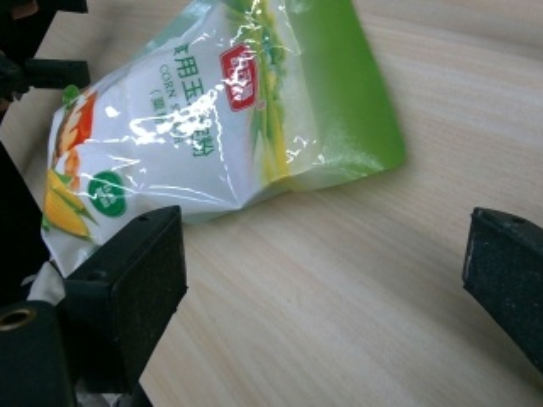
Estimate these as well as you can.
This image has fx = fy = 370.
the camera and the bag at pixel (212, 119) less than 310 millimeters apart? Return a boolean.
True
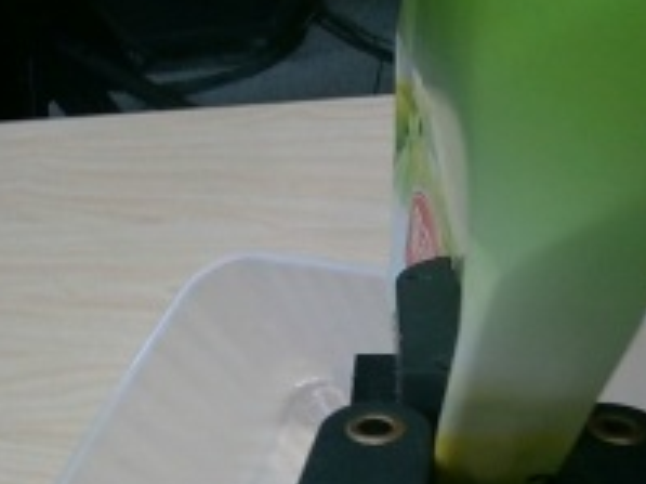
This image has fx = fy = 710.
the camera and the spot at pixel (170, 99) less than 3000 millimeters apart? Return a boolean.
True
